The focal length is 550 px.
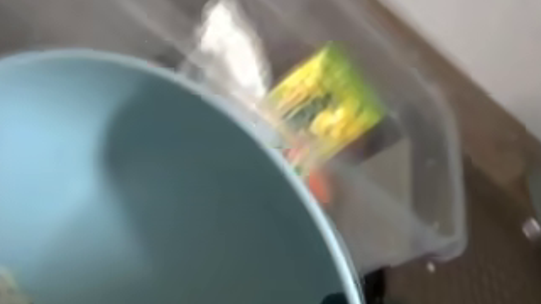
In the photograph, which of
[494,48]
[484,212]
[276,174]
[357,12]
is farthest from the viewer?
[494,48]

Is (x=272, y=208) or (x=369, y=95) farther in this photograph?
(x=369, y=95)

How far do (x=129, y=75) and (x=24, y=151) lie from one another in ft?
0.111

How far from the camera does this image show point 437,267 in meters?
0.431

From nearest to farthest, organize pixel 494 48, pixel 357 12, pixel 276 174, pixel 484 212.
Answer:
pixel 276 174 < pixel 357 12 < pixel 484 212 < pixel 494 48

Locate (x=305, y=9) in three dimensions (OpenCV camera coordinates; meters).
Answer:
(0.021, -0.085, 0.324)

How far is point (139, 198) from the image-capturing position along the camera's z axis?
0.138 meters

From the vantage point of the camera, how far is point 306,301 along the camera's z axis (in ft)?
0.393

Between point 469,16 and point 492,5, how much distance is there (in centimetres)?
3.1

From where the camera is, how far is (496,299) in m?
0.472

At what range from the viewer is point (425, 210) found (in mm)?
302

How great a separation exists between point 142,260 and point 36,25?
0.619 ft

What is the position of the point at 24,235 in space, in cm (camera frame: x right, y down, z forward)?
(-5.7, 2.0, 14.3)

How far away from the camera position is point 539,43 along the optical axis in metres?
0.670

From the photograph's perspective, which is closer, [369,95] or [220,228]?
[220,228]

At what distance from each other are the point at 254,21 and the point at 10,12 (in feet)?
0.408

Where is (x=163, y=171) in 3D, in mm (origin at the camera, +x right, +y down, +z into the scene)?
(-24, 4, 134)

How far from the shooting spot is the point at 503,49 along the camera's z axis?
0.681 m

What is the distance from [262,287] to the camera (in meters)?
0.127

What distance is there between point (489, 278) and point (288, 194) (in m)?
0.431

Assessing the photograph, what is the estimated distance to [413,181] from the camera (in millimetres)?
326

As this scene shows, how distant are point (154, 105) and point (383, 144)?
26.4cm

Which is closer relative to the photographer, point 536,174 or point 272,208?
point 272,208
